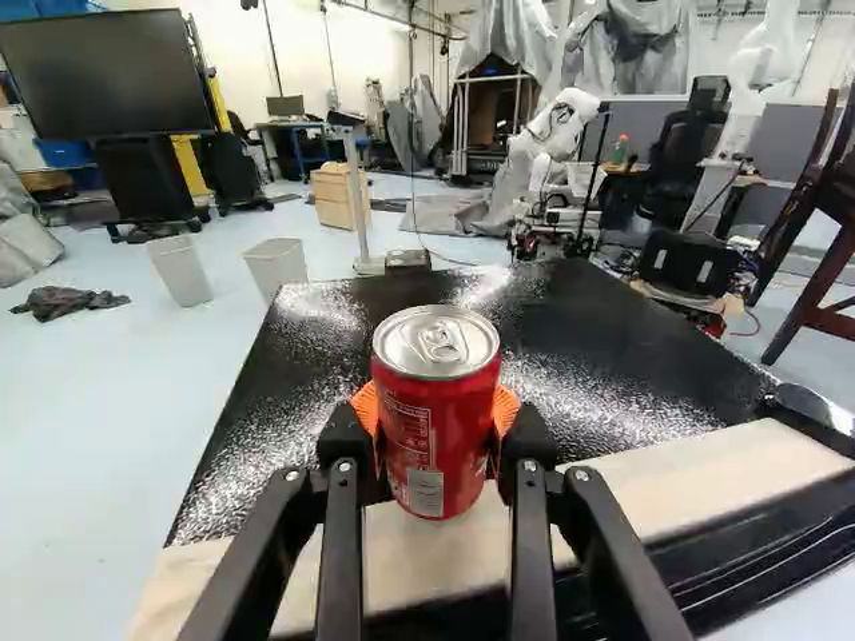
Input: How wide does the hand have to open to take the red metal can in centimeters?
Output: 4.8
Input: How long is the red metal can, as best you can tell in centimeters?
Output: 11.3
